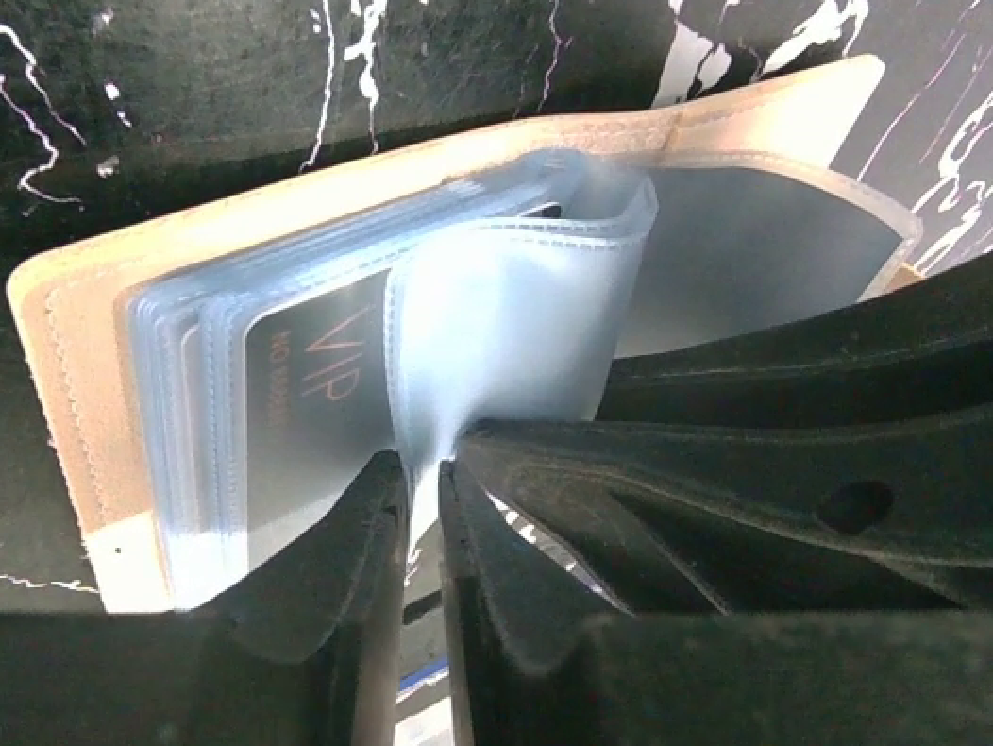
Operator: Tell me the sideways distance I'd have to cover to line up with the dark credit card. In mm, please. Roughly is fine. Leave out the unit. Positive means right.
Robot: -14
